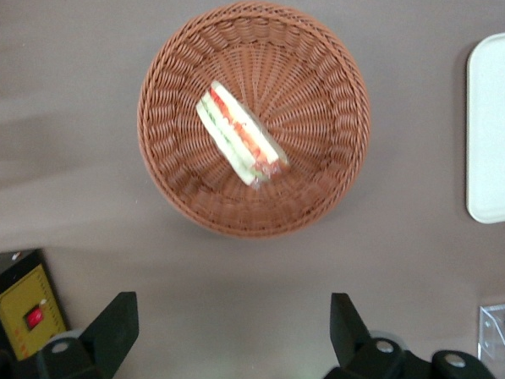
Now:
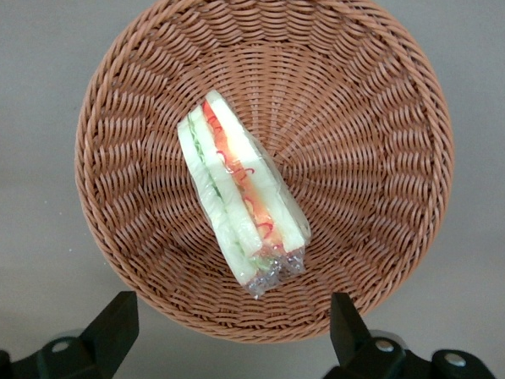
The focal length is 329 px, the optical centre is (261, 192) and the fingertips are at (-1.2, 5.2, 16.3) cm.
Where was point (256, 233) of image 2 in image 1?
[252, 156]
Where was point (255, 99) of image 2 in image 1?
[241, 82]
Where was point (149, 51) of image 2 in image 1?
[173, 62]
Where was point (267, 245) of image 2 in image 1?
[258, 161]
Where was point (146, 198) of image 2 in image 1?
[182, 157]
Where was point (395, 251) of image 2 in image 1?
[344, 165]
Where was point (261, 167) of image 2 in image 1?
[250, 121]
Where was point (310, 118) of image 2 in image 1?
[278, 88]
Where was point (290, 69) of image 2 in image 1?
[261, 59]
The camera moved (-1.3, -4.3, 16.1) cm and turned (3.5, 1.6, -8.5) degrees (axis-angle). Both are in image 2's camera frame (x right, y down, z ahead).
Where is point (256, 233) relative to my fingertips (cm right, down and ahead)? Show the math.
In image 1: (252, 156)
Lens distortion: small
With the camera's turn undone = (252, 156) rotated by (-3.5, -1.6, 8.5) degrees = (247, 175)
Disparity in y = 175 − 233 = -58 px
Pixels from centre = 175 − 192 = -17 px
Depth = (focal length × move down − pixels from centre × move ahead) / disparity = (329 × (-4.3) − (-17) × 16.1) / (-58) = (-1414.7 − (-273.7)) / (-58) = -1141 / (-58) = 19.7 cm
Right of the camera = (x − centre x) × depth / focal length = (256 − 261) × 19.7 / 329 = -0.3 cm
Down from the camera = (y − centre y) × depth / focal length = (233 − 192) × 19.7 / 329 = 2.5 cm
From the fingertips = (right, down, depth) − fingertips = (-0.3, 2.5, 19.7) − (-1.2, 5.2, 16.3) = (0.9, -2.7, 3.4) cm
Would the fingertips close on that exact spot? no
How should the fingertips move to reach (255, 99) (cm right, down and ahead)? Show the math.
In image 1: (241, 82)
Lens distortion: small
With the camera's turn undone = (241, 82) rotated by (-3.5, -1.6, 8.5) degrees = (247, 101)
Disparity in x = 247 − 255 = -8 px, too small to triangulate
Depth ≈ 28.0 cm
Right of the camera = (x − centre x) × depth / focal length = (255 − 261) × 28.0 / 329 = -0.5 cm
Down from the camera = (y − centre y) × depth / focal length = (99 − 192) × 28.0 / 329 = -7.9 cm
From the fingertips = (right, down, depth) − fingertips = (-0.5, -7.9, 28.0) − (-1.2, 5.2, 16.3) = (0.7, -13.1, 11.7) cm
Would the fingertips close on that exact spot? no
